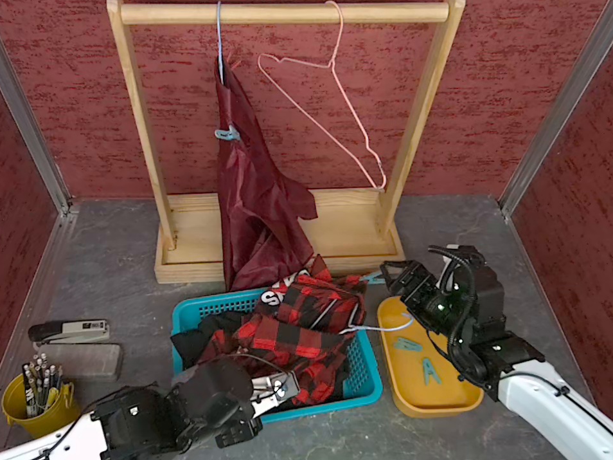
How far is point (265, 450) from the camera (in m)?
0.84
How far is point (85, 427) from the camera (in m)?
0.49
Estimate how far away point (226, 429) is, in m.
0.60
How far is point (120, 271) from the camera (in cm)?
109.0
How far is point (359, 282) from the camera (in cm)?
91.3
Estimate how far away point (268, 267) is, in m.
0.94
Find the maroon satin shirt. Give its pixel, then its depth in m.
(263, 241), 0.957 m
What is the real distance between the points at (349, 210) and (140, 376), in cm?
64.9
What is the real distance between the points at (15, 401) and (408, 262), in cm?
71.1
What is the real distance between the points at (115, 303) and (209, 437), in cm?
53.5
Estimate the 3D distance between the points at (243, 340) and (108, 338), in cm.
35.3
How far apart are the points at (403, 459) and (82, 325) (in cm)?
66.9
